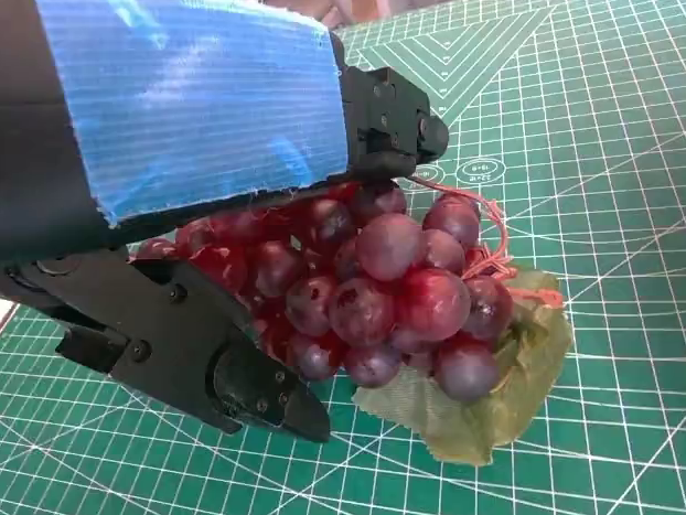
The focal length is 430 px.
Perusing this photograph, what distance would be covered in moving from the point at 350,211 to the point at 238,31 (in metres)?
0.072

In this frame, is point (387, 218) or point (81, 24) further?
point (387, 218)

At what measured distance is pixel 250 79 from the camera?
65 millimetres

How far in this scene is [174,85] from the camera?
0.056 m

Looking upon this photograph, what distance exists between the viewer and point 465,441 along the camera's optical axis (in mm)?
116

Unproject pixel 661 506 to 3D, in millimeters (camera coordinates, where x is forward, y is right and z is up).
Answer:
(101, 76, -59)

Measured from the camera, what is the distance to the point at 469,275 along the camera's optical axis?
0.407 ft

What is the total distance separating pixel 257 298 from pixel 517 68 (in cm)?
19.7

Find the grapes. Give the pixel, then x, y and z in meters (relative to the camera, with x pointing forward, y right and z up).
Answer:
(381, 288), at (0.110, 0.010, -0.008)

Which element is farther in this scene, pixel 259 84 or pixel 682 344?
pixel 682 344

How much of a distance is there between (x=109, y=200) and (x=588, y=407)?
0.417ft

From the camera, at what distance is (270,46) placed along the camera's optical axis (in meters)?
0.068

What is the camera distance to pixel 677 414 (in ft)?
0.365

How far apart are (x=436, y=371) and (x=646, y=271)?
0.266ft

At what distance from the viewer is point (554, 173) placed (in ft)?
0.584

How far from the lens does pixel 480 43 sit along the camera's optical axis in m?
0.264

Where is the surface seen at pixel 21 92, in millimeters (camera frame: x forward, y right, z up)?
(48, -36, 18)
